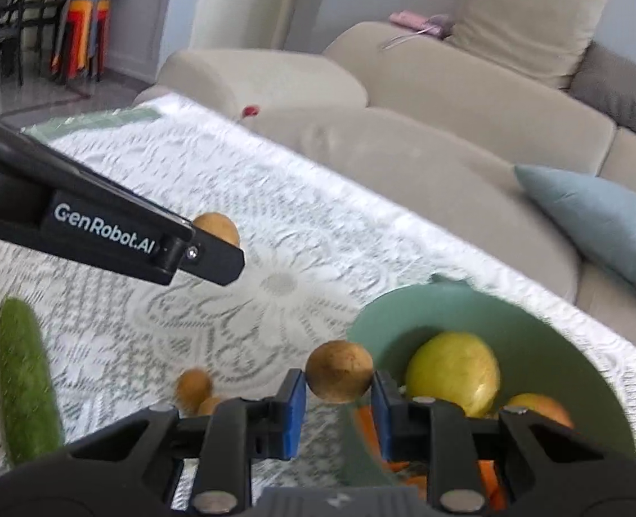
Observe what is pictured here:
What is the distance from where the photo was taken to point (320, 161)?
2.285 ft

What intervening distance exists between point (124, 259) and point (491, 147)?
3.991ft

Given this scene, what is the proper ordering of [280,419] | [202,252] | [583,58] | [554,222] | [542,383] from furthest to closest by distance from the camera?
[583,58] → [554,222] → [542,383] → [202,252] → [280,419]

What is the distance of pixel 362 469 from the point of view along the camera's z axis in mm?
168

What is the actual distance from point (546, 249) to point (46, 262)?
27.08 inches

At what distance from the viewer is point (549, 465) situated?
0.191 ft

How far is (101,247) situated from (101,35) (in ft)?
9.492

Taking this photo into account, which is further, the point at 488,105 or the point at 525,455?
the point at 488,105

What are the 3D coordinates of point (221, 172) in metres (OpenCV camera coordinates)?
(-0.129, -0.115, 0.546)

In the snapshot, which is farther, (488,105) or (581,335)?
(488,105)

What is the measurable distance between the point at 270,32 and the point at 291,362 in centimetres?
310.2

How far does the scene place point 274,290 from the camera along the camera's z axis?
364 millimetres

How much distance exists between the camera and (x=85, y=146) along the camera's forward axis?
525mm

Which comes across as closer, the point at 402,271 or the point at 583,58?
the point at 402,271

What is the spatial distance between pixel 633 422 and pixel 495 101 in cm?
105.0

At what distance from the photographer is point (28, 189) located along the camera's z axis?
0.237ft

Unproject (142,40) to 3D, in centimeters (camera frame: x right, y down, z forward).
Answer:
(-108.8, -134.0, 218.3)

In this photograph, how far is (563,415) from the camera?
0.733ft

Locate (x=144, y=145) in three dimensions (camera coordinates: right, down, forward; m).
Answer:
(-0.255, -0.168, 0.569)

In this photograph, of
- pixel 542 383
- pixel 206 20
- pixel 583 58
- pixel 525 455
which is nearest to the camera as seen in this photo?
pixel 525 455

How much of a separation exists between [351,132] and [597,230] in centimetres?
50.8

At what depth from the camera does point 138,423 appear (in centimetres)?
7.9

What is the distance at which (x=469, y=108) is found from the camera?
1.158 meters
